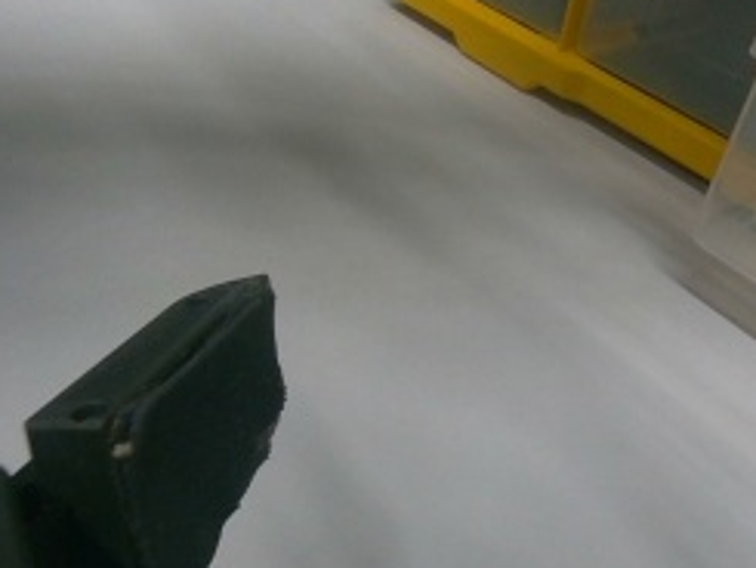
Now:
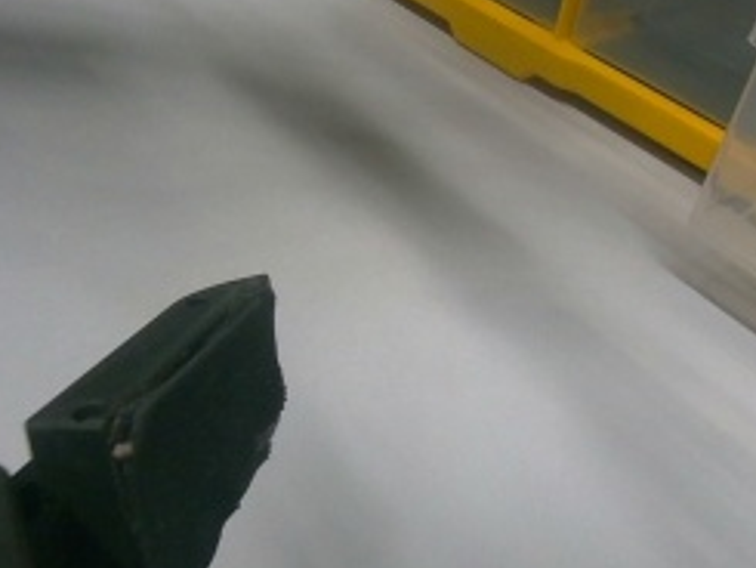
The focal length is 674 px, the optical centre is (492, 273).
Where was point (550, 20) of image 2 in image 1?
[555, 31]
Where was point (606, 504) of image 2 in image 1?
[610, 513]
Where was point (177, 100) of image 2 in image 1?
[185, 111]
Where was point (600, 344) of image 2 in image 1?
[604, 353]
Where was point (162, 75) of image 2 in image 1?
[170, 87]
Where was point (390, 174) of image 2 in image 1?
[395, 184]
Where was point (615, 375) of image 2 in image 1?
[619, 383]
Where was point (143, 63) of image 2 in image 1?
[152, 75]
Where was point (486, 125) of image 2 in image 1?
[490, 135]
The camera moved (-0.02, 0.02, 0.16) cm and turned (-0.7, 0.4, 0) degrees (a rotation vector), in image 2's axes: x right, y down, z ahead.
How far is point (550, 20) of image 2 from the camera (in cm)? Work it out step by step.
Match in image 1: (555, 31)
Lens distortion: small
With the camera's turn undone = (555, 31) rotated by (0.7, -0.4, 0) degrees = (551, 22)
Parallax in y = 22 - 20 = 2 px, too small to triangulate
Estimated depth ≈ 32.6 cm
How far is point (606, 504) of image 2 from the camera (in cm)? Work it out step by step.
Match in image 1: (610, 513)
Lens distortion: small
With the camera's turn undone = (610, 513) rotated by (0.7, -0.4, 0) degrees = (605, 503)
Parallax in x = 605 - 606 = -1 px, too small to triangulate
Estimated depth ≈ 16.8 cm
